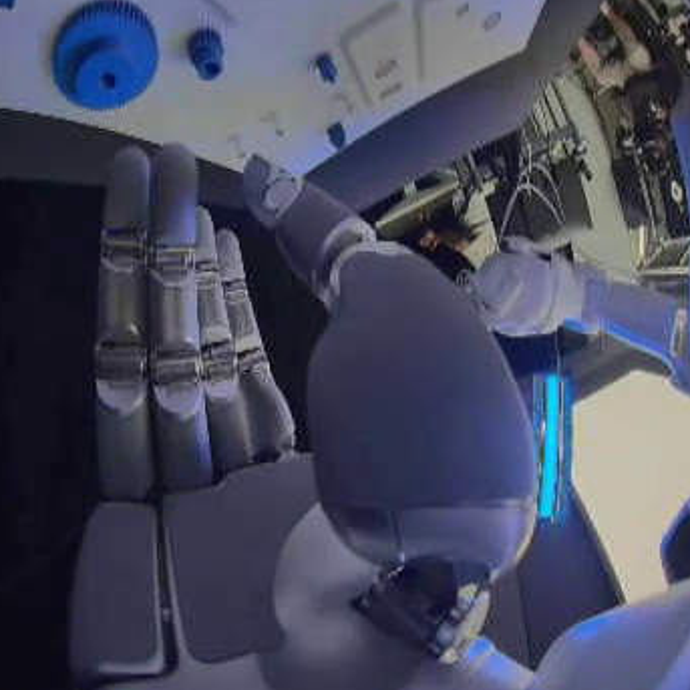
Tell me how far into the scene the gear at pixel (105,55) sits, measured from the camera. Answer in a sentence.
Looking through the camera, the gear at pixel (105,55) is about 2.5 inches away.

Estimate depth: the point at (298,57). Answer in a sentence.
From where the picture was taken, the point at (298,57) is about 6.3 inches away.

Pick the farther one: the point at (359,121) or the point at (89,63). Answer in a sentence.
Between the point at (359,121) and the point at (89,63), the one lying at greater depth is the point at (359,121).

